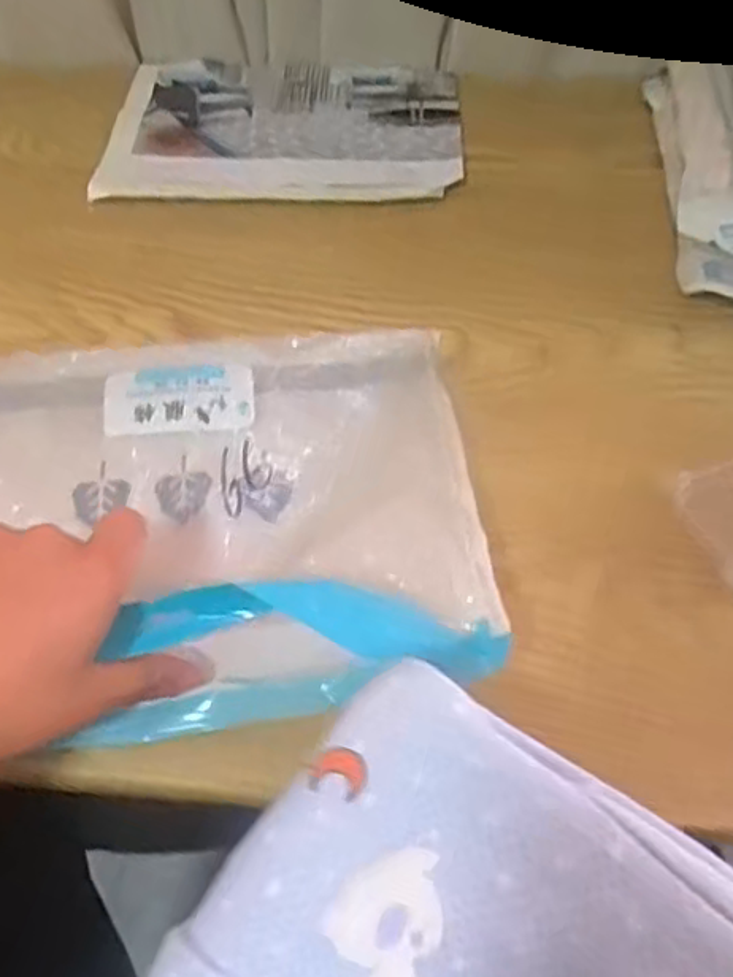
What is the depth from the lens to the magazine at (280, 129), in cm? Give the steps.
Opposite edges: (110, 131), (461, 134)
Physical size across the line of sight ≈ 27.2 cm
Apparent size = √((461 − 110)² + (134 − 131)²) = 351 px
Focal length ≈ 880 px
Depth = focal length × physical size ÷ apparent size = 880 × 27.2 ÷ 351 = 68.2 cm
